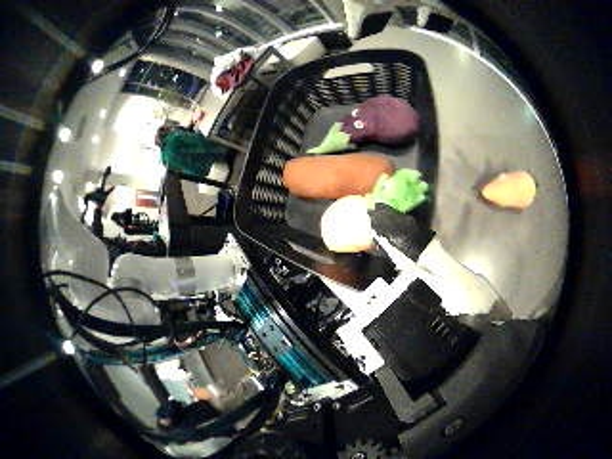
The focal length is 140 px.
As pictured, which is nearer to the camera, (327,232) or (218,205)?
(327,232)

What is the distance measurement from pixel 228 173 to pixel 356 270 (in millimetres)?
2259

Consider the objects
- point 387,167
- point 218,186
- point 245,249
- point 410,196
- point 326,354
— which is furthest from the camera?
point 218,186

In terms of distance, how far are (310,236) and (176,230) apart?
0.510 meters

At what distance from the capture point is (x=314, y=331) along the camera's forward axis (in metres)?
0.281

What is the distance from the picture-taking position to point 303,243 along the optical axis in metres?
0.247

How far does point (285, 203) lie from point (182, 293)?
1.123ft

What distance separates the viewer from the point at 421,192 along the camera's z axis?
0.408 ft

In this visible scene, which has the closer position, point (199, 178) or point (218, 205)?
point (199, 178)

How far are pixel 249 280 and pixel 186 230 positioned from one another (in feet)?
1.173

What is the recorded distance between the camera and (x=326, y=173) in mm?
218

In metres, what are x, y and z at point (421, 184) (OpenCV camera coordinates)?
(0.127, -0.044, 0.124)

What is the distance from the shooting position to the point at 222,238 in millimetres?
579

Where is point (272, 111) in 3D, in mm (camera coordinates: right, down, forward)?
(-66, -243, 252)

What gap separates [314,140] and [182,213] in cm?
63.7

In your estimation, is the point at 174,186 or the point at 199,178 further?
the point at 199,178

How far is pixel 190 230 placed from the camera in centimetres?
47.5

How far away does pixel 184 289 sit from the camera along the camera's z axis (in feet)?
0.839

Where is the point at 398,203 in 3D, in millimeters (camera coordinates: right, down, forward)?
(100, -23, 134)

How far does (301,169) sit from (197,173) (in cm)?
184.1

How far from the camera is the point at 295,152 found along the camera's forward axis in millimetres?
346

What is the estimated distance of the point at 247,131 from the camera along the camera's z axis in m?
1.740

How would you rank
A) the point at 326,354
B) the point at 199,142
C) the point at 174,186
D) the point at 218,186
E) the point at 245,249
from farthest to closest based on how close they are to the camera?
1. the point at 199,142
2. the point at 218,186
3. the point at 174,186
4. the point at 245,249
5. the point at 326,354
